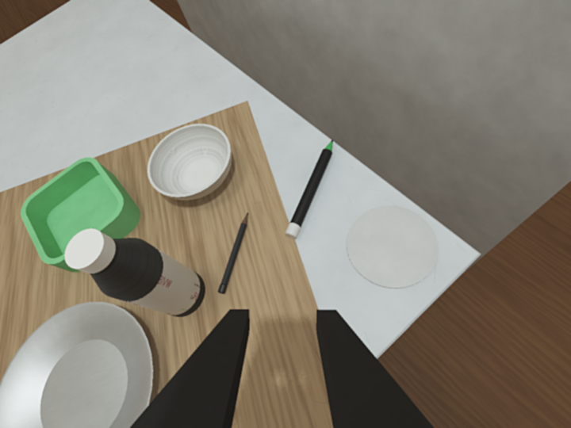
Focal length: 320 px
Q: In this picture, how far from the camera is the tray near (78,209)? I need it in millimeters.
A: I'd estimate 441mm.
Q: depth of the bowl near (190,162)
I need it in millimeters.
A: It's roughly 440mm from the lens.
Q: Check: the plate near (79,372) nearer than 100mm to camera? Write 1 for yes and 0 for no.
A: 0
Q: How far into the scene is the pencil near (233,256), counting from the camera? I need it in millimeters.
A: It's 362mm away.
